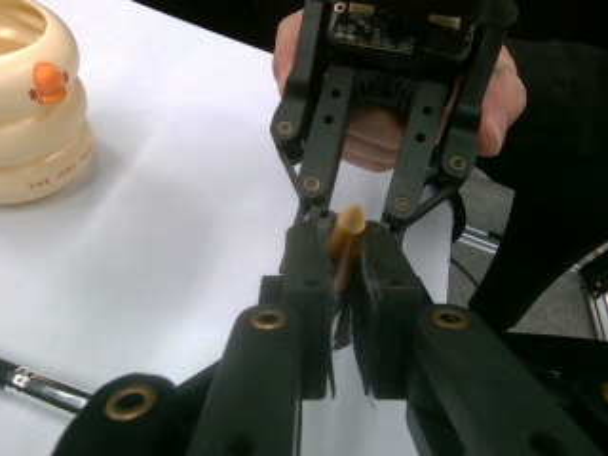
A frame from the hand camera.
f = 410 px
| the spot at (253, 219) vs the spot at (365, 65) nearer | spot at (365, 65) |
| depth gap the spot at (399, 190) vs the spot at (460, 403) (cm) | 9.0 |
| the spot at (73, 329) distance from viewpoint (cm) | 22.4 |
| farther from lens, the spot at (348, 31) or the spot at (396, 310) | spot at (348, 31) |
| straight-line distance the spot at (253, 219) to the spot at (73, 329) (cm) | 13.7 |
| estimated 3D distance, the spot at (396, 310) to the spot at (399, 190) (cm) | 7.4 |
